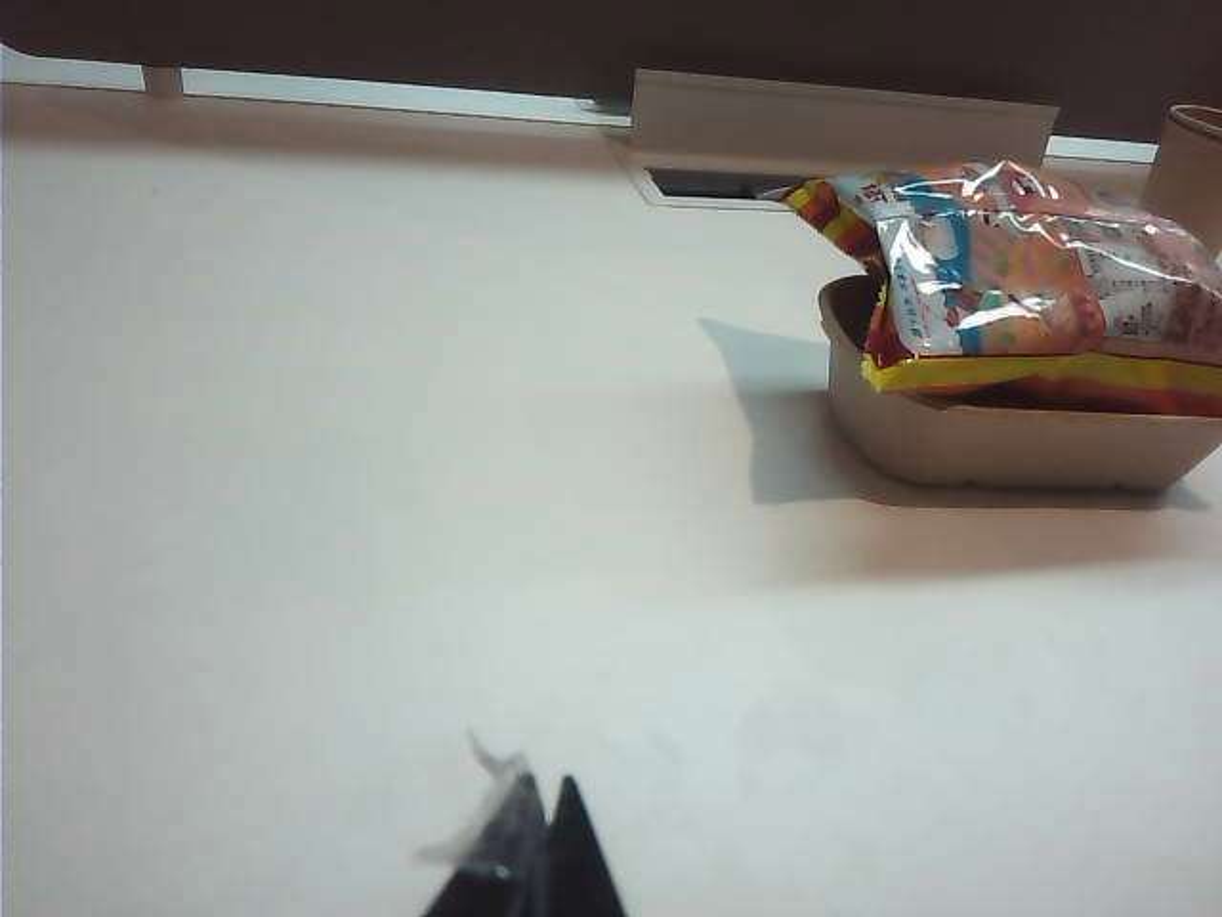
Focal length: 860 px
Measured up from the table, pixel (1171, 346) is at 7.4 centimeters.
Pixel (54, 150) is 0.0 centimeters above the table.
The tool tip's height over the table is 11.9 centimeters.
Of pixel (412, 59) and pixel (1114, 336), pixel (412, 59) is lower.
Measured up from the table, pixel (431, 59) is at 4.1 centimeters.
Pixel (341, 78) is 2.2 centimeters above the table.
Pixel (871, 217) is 9.4 centimeters above the table.
